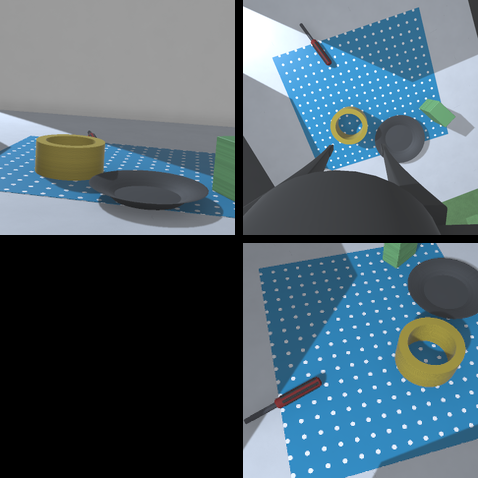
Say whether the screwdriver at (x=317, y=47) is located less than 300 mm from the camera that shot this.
No.
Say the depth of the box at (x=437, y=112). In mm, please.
394 mm.
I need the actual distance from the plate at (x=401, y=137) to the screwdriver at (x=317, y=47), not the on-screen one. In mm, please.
359 mm.
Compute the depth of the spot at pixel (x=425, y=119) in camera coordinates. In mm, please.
478 mm.
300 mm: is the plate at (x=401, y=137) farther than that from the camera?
Yes.
